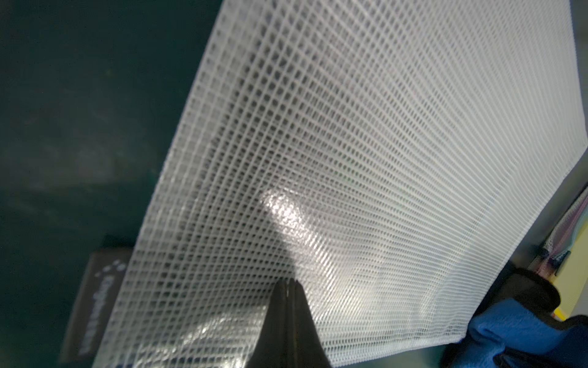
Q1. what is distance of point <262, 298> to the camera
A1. 8.8 centimetres

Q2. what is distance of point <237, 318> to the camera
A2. 8.5 centimetres

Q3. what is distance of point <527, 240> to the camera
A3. 23.7 centimetres

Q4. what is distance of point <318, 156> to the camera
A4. 7.5 centimetres

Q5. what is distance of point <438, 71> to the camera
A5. 8.3 centimetres

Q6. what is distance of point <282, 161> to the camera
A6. 7.0 centimetres

